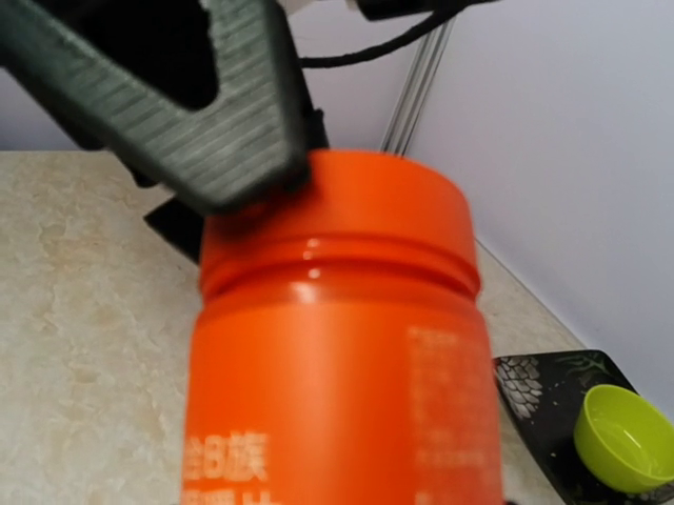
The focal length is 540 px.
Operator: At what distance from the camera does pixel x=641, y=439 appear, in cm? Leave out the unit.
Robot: 47.2
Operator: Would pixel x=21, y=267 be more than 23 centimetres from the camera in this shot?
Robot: yes
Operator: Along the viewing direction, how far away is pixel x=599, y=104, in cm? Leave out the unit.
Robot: 63.7
